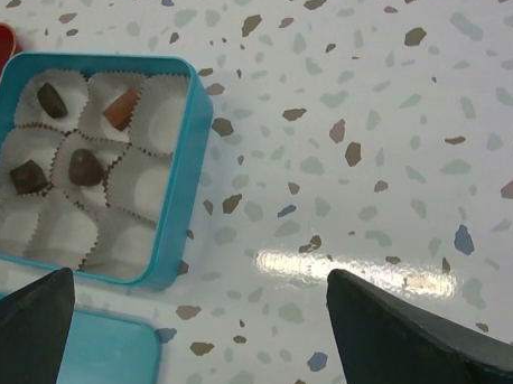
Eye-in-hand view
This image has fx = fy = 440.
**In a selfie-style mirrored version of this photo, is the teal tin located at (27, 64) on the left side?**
no

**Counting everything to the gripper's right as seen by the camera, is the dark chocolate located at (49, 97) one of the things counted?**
no

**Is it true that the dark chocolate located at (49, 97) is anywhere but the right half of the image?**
yes

